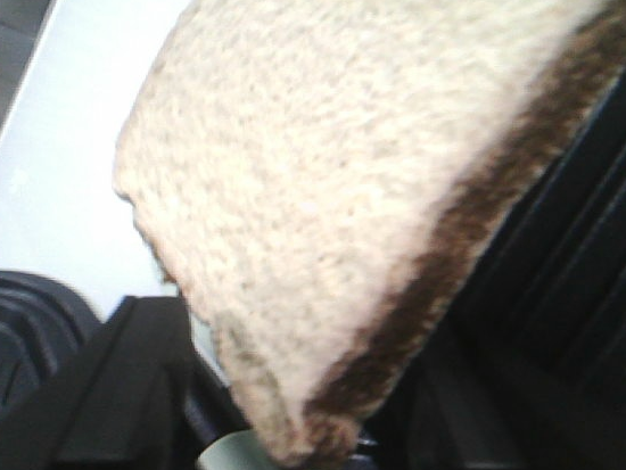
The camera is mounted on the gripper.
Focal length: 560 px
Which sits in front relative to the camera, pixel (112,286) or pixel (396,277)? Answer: pixel (396,277)
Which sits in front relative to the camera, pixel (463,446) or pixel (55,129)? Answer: pixel (463,446)
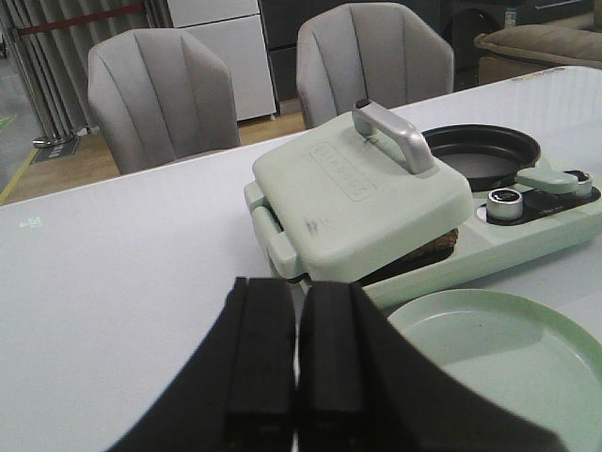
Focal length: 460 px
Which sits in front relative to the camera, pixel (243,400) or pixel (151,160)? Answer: pixel (243,400)
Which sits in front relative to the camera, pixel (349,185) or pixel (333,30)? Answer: pixel (349,185)
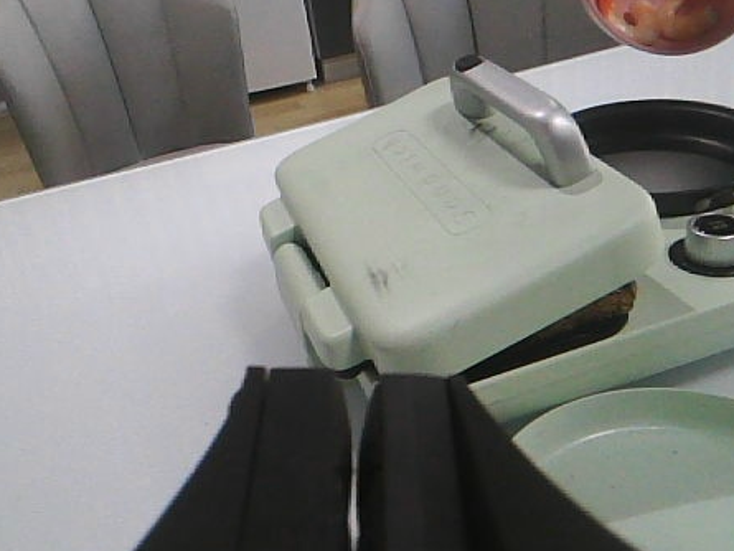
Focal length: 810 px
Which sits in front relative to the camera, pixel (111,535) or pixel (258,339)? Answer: pixel (111,535)
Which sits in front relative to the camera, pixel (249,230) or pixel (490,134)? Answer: pixel (490,134)
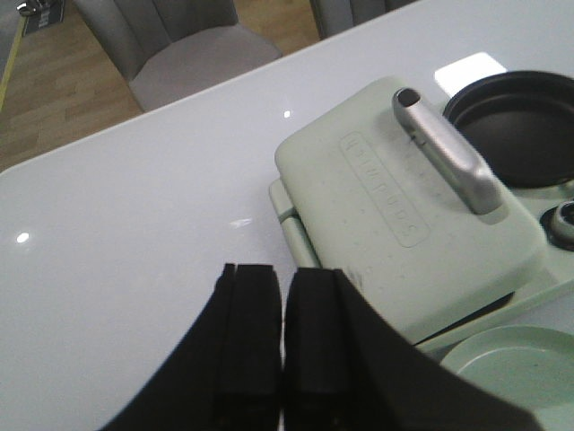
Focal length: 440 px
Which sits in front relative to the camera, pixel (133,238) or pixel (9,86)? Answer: pixel (133,238)
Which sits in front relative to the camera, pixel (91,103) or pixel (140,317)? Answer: pixel (140,317)
